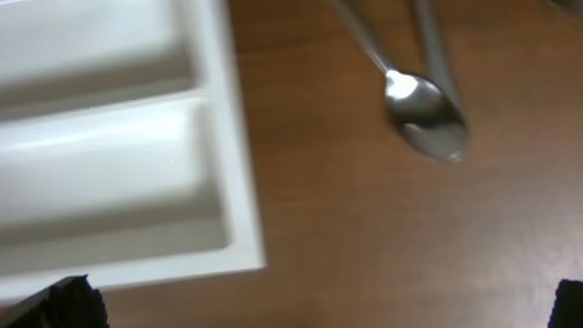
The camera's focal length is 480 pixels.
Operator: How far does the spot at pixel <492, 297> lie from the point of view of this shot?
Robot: approximately 35.0 centimetres
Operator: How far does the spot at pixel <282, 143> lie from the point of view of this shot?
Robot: approximately 34.7 centimetres
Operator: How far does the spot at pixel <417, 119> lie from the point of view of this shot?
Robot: approximately 33.4 centimetres
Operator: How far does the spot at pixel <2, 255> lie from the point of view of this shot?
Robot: approximately 37.8 centimetres
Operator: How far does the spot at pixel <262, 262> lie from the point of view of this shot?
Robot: approximately 36.4 centimetres
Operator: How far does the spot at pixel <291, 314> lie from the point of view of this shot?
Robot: approximately 36.9 centimetres
